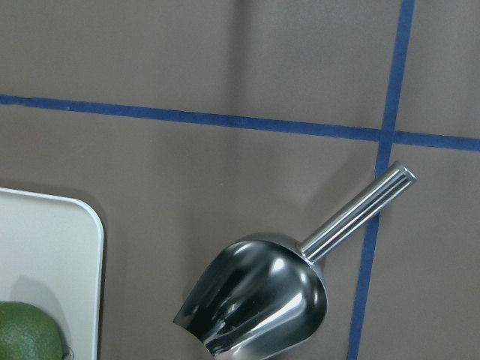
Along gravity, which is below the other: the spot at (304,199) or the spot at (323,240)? the spot at (304,199)
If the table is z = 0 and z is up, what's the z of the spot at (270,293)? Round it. 4 centimetres
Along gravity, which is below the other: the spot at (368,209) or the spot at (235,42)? the spot at (235,42)
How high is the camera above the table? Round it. 30 centimetres
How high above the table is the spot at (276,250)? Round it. 4 centimetres
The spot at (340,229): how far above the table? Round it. 5 centimetres
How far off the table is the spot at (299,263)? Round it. 4 centimetres
